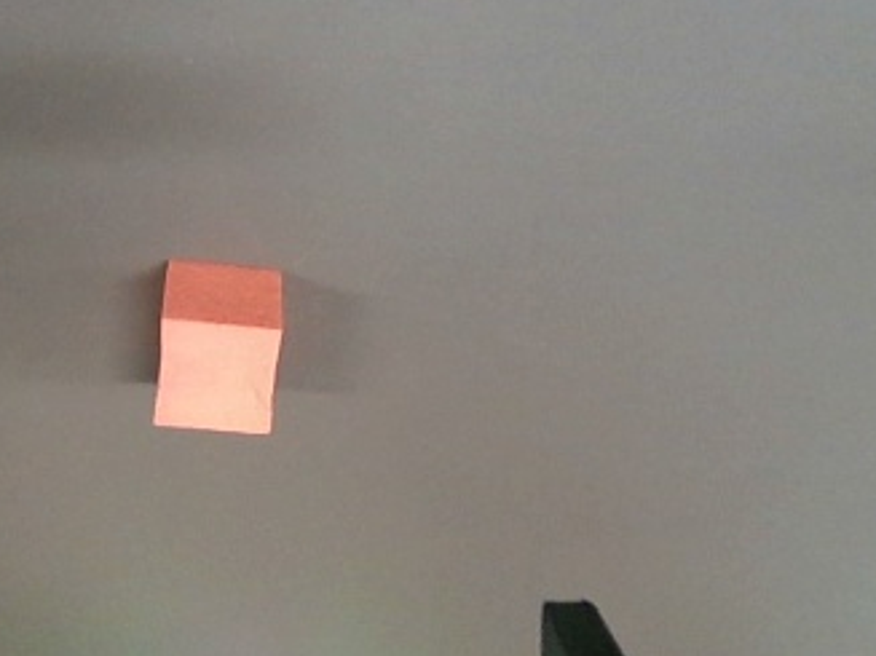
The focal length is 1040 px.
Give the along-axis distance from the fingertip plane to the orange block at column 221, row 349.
Approx. 0.333 meters
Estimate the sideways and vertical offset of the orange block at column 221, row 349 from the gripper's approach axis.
Left by 0.027 meters, then down by 0.030 meters
